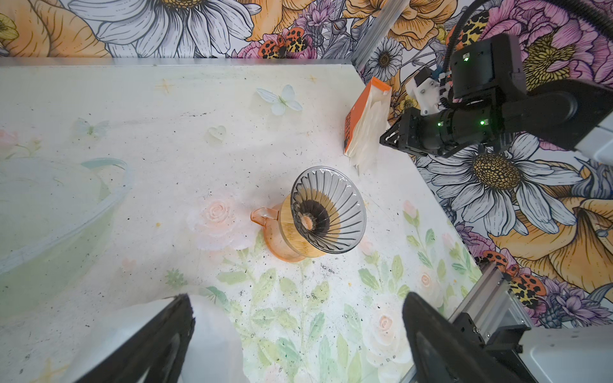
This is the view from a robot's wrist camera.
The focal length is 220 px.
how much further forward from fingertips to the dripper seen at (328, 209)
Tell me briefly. 8.6 inches in the pointing direction.
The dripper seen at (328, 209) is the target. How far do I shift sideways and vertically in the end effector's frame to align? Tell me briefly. Go 1.9 inches to the right and 3.7 inches down.
